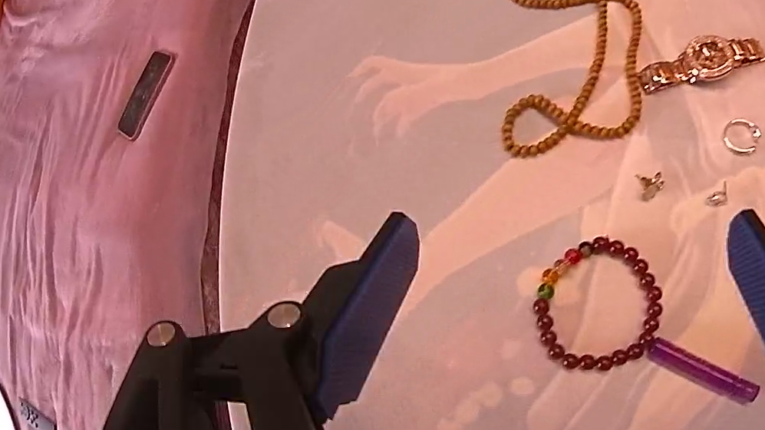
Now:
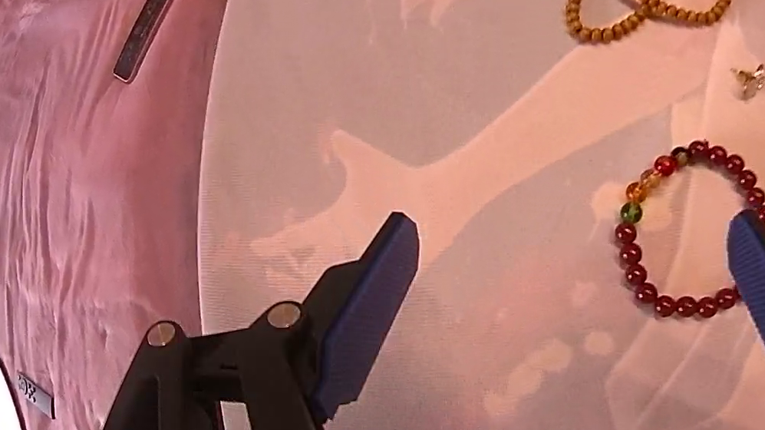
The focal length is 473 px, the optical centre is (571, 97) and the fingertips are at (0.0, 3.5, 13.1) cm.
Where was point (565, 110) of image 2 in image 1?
[499, 211]
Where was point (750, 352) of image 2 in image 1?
[641, 398]
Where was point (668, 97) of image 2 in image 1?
[581, 200]
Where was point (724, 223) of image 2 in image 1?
[622, 299]
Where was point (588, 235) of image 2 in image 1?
[514, 306]
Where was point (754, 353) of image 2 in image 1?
[645, 400]
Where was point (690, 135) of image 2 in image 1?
[596, 231]
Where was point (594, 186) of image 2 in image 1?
[519, 270]
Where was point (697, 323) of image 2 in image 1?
[598, 375]
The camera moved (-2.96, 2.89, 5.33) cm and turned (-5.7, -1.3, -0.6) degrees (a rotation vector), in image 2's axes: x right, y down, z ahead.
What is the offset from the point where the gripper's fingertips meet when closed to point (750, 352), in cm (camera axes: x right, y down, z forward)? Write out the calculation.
Same point in image 1: (641, 398)
Lens distortion: too large to triangulate
Depth ≈ 14.6 cm
Right of the camera ≈ 6.6 cm
Down from the camera ≈ 9.3 cm
From the fingertips = (right, down, depth) − fingertips = (6.6, 9.3, 14.6) − (0.0, 3.5, 13.1) = (6.6, 5.8, 1.5) cm
If I closed now, would that point be between the fingertips? no
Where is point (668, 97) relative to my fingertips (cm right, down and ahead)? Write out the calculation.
Same point in image 1: (581, 200)
Lens distortion: small
With the camera's turn undone = (581, 200) rotated by (5.7, 1.3, 0.6) degrees = (591, 152)
Parallax in x = 591 − 668 = -77 px
Pixels from centre = 591 − 571 = 20 px
Depth = (focal length × move right − pixels from centre × move ahead) ÷ parallax = (473 × (-2.96) − 20 × 5.33) ÷ (-77) = (-1400.08 − 106.6) ÷ (-77) = -1506.68 ÷ (-77) = 19.6 cm
Right of the camera = (x − centre x) × depth ÷ focal length = (668 − 571) × 19.6 ÷ 473 = 4.0 cm
Down from the camera = (y − centre y) × depth ÷ focal length = (97 − 97) × 19.6 ÷ 473 = 0.0 cm
From the fingertips = (right, down, depth) − fingertips = (4.0, 0.0, 19.6) − (0.0, 3.5, 13.1) = (4.0, -3.5, 6.5) cm
If I closed now, would that point be between the fingertips? no
